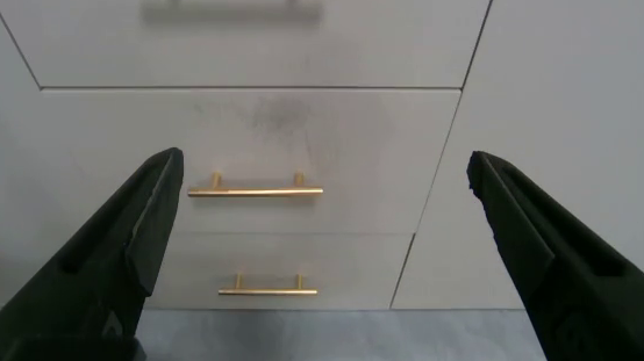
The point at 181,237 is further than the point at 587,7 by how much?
Roughly 200 mm.
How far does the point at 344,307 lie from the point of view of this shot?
Roughly 692 mm.
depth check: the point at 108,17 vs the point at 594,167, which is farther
The point at 594,167.
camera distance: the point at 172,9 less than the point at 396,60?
Yes.
